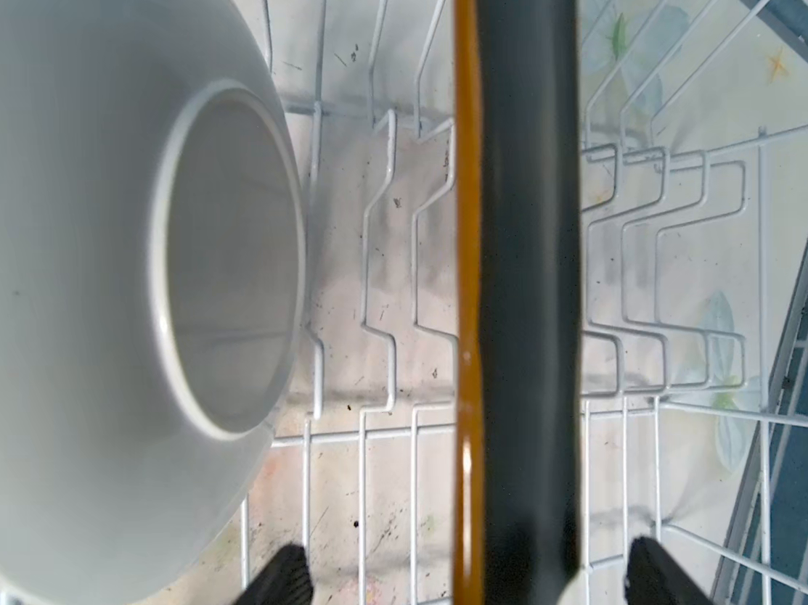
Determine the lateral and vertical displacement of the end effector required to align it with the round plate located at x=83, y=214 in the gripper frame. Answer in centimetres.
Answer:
7.4 left, 5.6 up
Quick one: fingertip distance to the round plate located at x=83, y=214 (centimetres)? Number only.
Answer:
9.8
